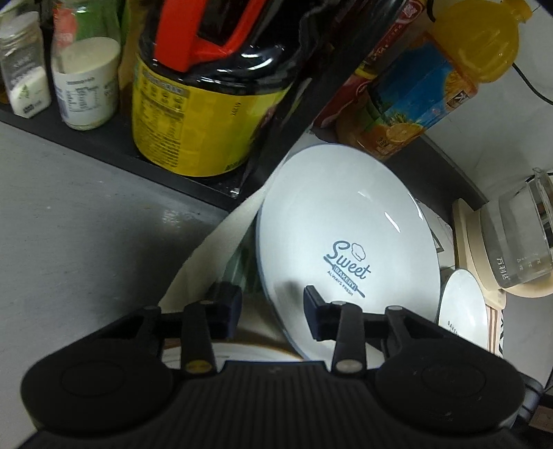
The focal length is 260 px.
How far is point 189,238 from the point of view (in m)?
0.180

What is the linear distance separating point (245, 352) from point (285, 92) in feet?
0.473

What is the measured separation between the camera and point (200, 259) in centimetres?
14.9

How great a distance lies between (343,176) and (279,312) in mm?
141

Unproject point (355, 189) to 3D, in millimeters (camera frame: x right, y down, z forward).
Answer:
(78, -39, 236)

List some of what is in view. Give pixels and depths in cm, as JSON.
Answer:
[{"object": "rimmed plate", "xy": [249, 349], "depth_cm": 13.3}, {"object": "cloth", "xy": [194, 272], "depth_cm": 14.7}, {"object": "Sweet plate", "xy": [345, 241], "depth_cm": 22.9}]

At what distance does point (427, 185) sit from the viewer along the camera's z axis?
32.9 centimetres

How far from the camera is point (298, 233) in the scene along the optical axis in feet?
0.676

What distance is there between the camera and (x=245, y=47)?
0.100 meters

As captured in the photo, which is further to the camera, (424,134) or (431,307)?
(424,134)

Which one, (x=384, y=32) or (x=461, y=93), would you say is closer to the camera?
(x=384, y=32)

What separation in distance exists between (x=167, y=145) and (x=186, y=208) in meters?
0.058

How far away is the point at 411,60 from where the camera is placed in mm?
175

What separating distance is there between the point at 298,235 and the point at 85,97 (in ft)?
0.650

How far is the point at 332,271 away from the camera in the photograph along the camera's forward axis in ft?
0.697

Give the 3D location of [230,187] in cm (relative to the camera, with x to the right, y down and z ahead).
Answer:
(-3.0, -3.0, 17.6)

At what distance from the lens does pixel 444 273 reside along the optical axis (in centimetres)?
29.0

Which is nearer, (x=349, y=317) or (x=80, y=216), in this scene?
(x=349, y=317)
